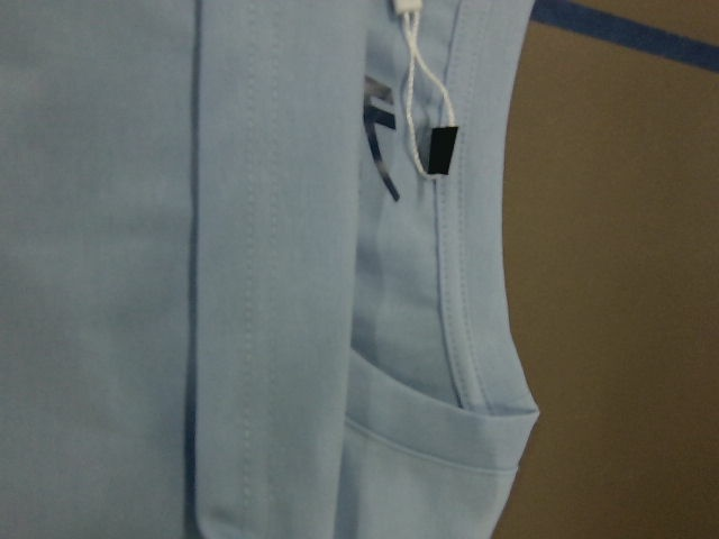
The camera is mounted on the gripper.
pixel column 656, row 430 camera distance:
19 centimetres
